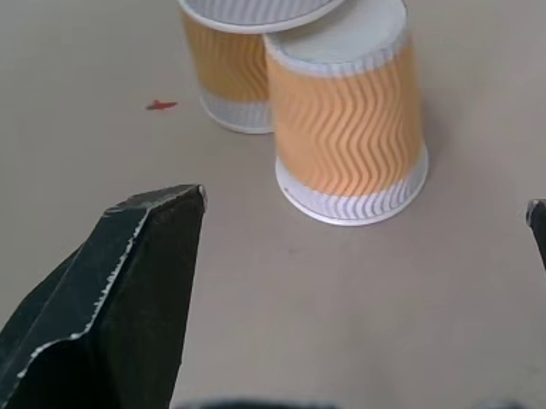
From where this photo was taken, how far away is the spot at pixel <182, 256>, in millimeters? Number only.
89
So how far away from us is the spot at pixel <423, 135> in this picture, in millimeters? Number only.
272
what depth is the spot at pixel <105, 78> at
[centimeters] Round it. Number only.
34
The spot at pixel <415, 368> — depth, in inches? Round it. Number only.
8
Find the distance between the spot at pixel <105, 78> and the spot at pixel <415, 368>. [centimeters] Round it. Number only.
24
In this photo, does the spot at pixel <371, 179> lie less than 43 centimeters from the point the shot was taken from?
Yes.
